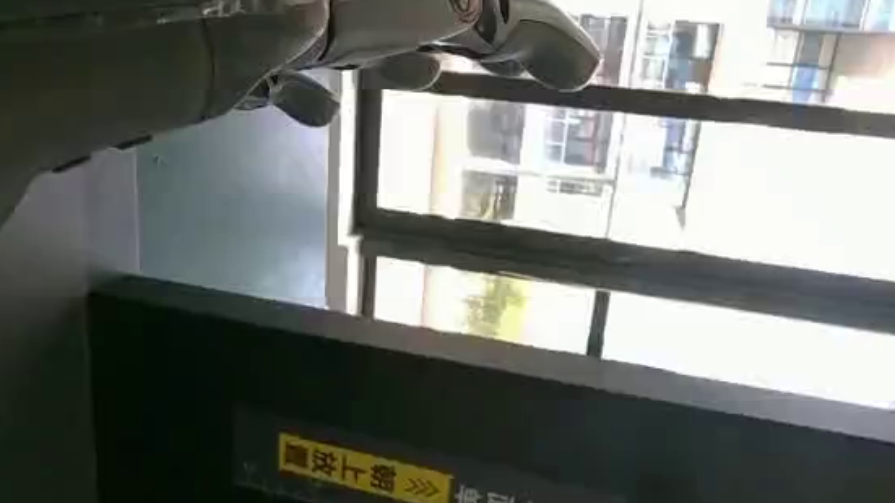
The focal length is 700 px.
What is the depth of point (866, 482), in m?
0.267
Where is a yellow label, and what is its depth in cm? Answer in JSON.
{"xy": [337, 464], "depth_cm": 34.1}
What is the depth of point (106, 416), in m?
0.380
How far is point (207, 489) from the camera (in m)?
0.368
